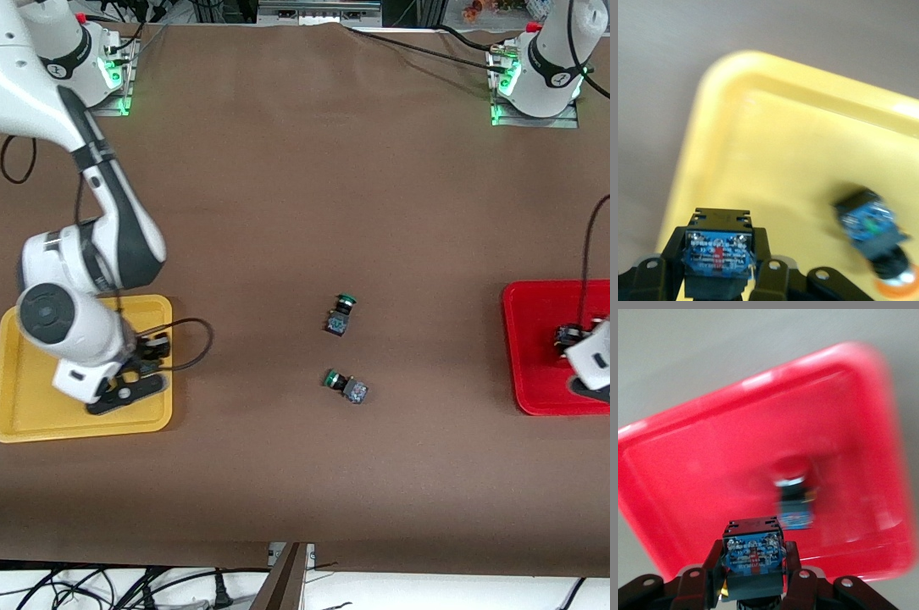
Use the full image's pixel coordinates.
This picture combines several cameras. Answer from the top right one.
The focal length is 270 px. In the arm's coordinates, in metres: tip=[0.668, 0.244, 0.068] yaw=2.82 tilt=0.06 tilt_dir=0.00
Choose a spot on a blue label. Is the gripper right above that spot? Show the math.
Blue label: at (717, 245)
Going straight down, the gripper lands at: (721, 243)
Gap right in the picture ≈ 0.002 m
Gap up in the picture ≈ 0.016 m
Picture right, in the arm's axes = (cos(yaw), sin(yaw)) = (cos(2.82), sin(2.82)) = (-0.949, 0.316)
Picture up, in the arm's axes = (-sin(yaw), cos(yaw)) = (-0.316, -0.949)
Move = gap right × picture right + gap up × picture up = 0.002 × (-0.949, 0.316) + 0.016 × (-0.316, -0.949) = (-0.007, -0.015) m
New position = tip + move = (0.668, 0.244) + (-0.007, -0.015) = (0.661, 0.229) m
Distance to move = √((-0.007)² + (-0.015)²) = 0.017 m
Lined up (within 0.02 m)? 0.017 < 0.02, so yes
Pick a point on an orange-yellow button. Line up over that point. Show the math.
Orange-yellow button: at (909, 289)
Going straight down, the gripper lands at: (721, 243)
Gap right in the picture ≈ 0.140 m
Gap up in the picture ≈ -0.062 m
Picture right, in the arm's axes = (cos(yaw), sin(yaw)) = (cos(2.82), sin(2.82)) = (-0.949, 0.316)
Picture up, in the arm's axes = (-sin(yaw), cos(yaw)) = (-0.316, -0.949)
Move = gap right × picture right + gap up × picture up = 0.140 × (-0.949, 0.316) + (-0.062) × (-0.316, -0.949) = (-0.113, 0.103) m
New position = tip + move = (0.668, 0.244) + (-0.113, 0.103) = (0.555, 0.347) m
Distance to move = √((-0.113)² + 0.103²) = 0.153 m
Already lined up (within 0.02 m)? 0.153 ≥ 0.02, so no
